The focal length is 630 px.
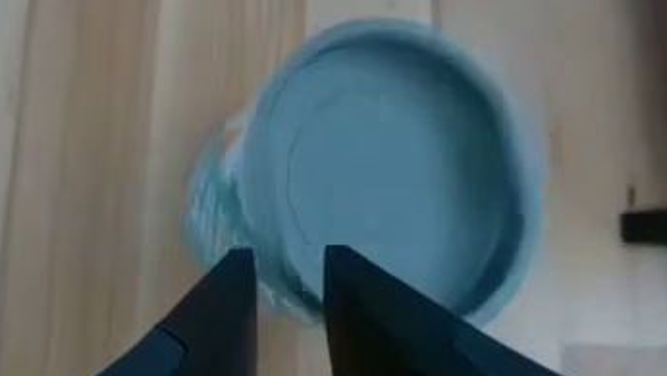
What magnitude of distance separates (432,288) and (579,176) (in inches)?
4.54

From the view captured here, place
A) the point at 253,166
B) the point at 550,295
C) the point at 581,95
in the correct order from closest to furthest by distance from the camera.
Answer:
the point at 253,166 < the point at 550,295 < the point at 581,95

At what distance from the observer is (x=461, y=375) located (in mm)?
66

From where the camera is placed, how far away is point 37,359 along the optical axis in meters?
0.143

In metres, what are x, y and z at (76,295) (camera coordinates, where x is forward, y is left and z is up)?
(0.150, 0.065, -0.027)

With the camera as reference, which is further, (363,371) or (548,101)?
(548,101)

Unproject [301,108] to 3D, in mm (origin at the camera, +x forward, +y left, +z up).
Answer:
(124, 7, 16)

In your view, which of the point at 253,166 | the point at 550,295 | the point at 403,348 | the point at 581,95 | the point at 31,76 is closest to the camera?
the point at 403,348

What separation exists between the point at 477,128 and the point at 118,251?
9.2 cm

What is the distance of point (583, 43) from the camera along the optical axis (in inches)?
9.33

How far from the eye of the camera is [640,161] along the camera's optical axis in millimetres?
239

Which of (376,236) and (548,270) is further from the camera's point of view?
(548,270)

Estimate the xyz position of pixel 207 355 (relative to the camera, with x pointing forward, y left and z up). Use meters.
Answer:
(0.067, 0.014, -0.018)

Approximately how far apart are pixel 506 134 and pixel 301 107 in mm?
45

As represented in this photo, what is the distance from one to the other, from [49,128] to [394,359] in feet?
0.385

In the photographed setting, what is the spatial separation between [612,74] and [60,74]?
7.49 inches

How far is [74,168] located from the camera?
154mm

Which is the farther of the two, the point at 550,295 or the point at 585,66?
the point at 585,66

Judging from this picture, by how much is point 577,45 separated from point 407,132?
0.131 meters

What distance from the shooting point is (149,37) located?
16.8 cm

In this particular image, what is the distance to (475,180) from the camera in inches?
5.42

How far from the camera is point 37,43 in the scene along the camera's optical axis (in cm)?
15.4

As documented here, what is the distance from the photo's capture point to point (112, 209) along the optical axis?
157 millimetres
